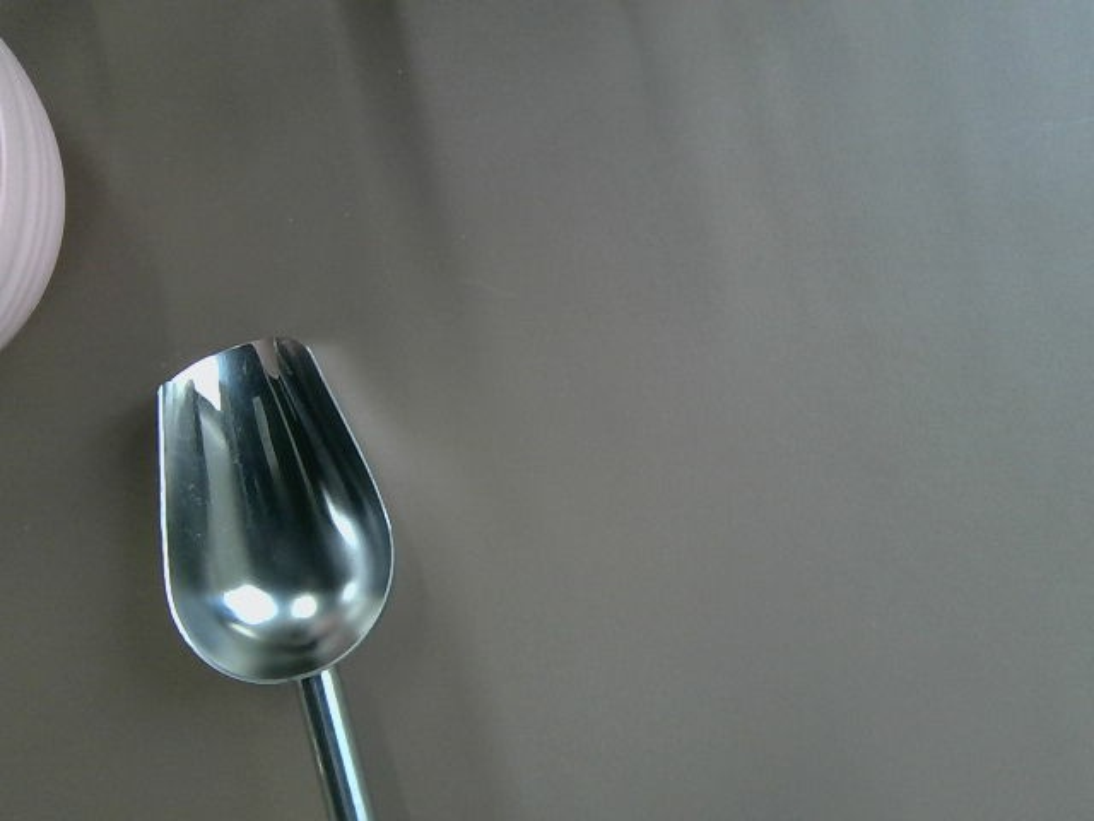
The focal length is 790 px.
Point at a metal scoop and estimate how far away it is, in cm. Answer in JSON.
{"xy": [276, 531], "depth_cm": 34.4}
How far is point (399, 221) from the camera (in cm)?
36.4
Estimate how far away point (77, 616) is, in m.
0.369
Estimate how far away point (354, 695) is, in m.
0.372
